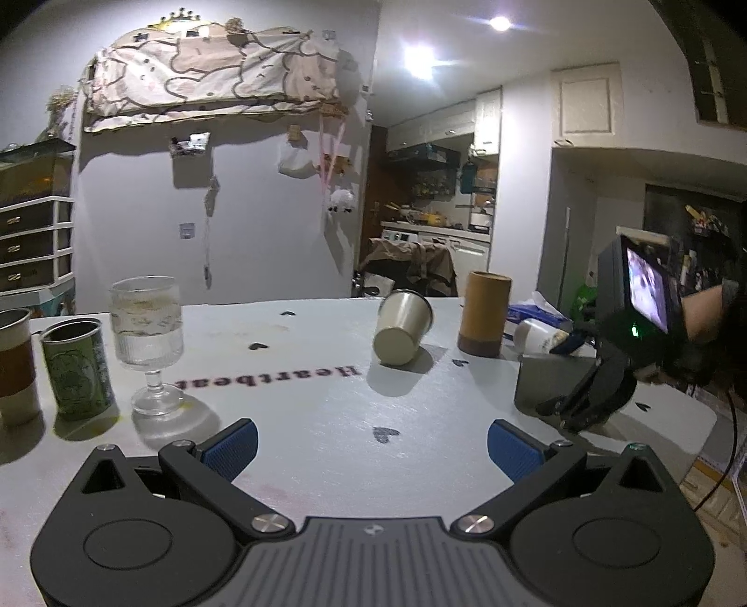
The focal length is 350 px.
Suppose the picture is reflected across a vertical line. Would the cream metal cup then sit to the right or left of the white bottle located at (x=539, y=337)?
Answer:
Right
A curtain drawn sideways across the camera's view hides the white bottle located at (x=539, y=337) sooner than the cream metal cup. Was it drawn from the left or right?
Answer:
Right
